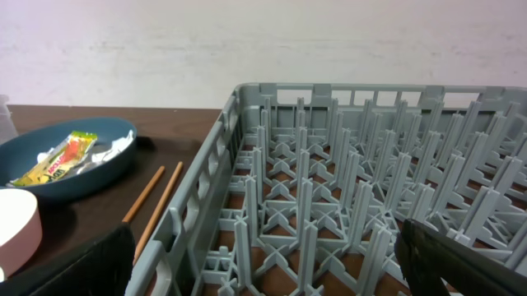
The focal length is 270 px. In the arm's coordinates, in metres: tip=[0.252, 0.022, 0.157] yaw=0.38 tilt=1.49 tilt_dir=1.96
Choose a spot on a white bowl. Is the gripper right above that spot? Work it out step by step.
White bowl: at (13, 247)
Going straight down, the gripper lands: below the picture
Gap right in the picture ≈ -0.243 m
Gap up in the picture ≈ 0.107 m
Picture right, in the arm's axes = (cos(yaw), sin(yaw)) = (cos(0.38), sin(0.38)) = (0.929, 0.371)
Picture up, in the arm's axes = (-sin(yaw), cos(yaw)) = (-0.371, 0.929)
Move = gap right * picture right + gap up * picture up = -0.243 * (0.929, 0.371) + 0.107 * (-0.371, 0.929) = (-0.265, 0.009) m
Goal = tip + move = (0.252, 0.022) + (-0.265, 0.009) = (-0.013, 0.031) m
Distance to move = sqrt((-0.265)^2 + 0.009^2) = 0.265 m
Lined up (within 0.02 m)? 0.265 >= 0.02, so no
